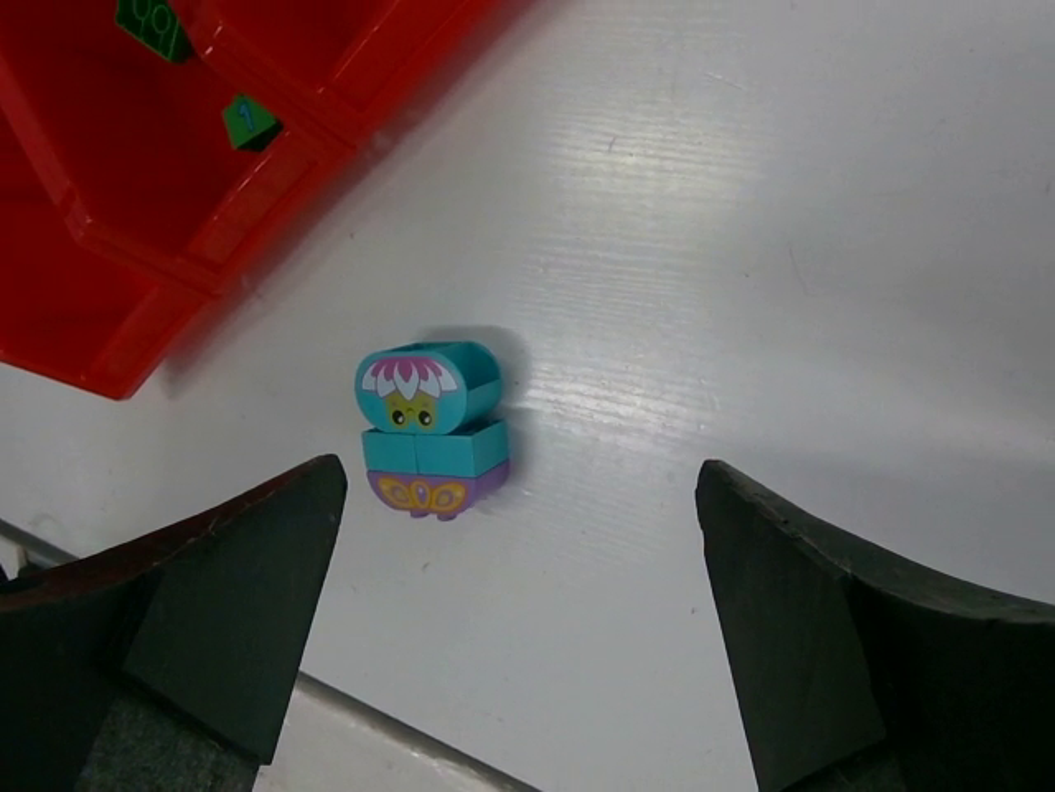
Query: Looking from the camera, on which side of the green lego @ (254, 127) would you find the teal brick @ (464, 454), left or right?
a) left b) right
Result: b
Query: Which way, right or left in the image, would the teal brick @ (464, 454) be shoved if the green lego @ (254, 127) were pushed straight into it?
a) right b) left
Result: a
